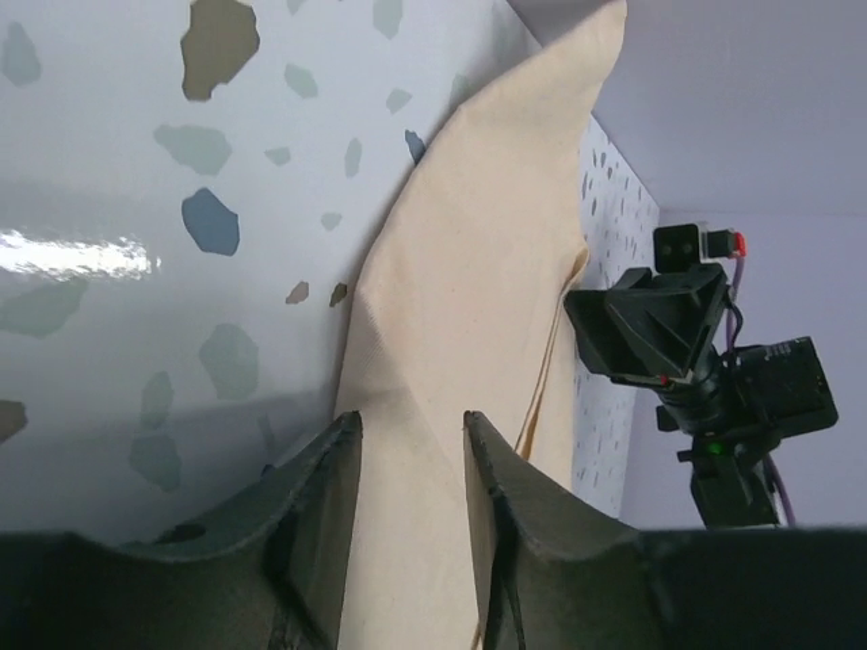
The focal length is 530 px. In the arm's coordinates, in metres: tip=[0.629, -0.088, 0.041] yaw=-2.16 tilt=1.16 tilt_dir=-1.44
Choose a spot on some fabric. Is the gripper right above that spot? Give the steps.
Fabric: at (458, 324)
Spot straight below the gripper: (352, 403)
Offset right in the picture ≈ 0.070 m
Offset up in the picture ≈ 0.013 m
Picture right, in the arm's axes = (cos(yaw), sin(yaw)) = (cos(-2.16), sin(-2.16)) = (-0.556, -0.831)
Picture up, in the arm's axes = (-sin(yaw), cos(yaw)) = (0.831, -0.556)
Move = offset right · picture right + offset up · picture up = 0.070 · (-0.556, -0.831) + 0.013 · (0.831, -0.556) = (-0.028, -0.065) m
Target = tip + move = (0.629, -0.088) + (-0.028, -0.065) = (0.601, -0.153) m
Length of the move = √((-0.028)² + (-0.065)²) = 0.071 m
Lined up (within 0.02 m)? 0.071 ≥ 0.02, so no
